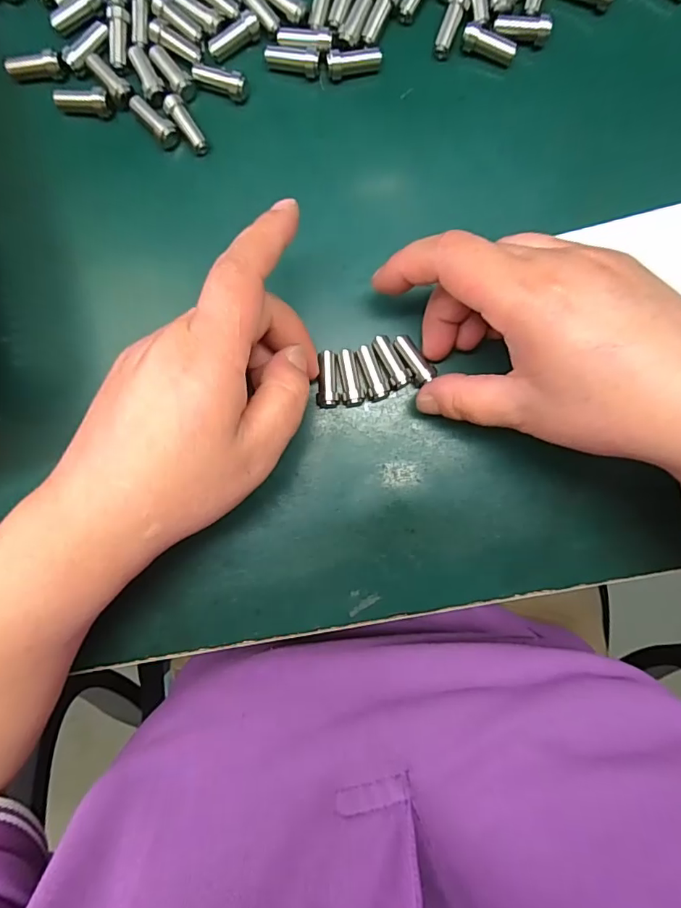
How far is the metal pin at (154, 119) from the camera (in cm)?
24.3
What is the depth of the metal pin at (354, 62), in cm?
24.4
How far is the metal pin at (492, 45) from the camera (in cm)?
24.4
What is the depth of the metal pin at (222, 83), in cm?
24.3
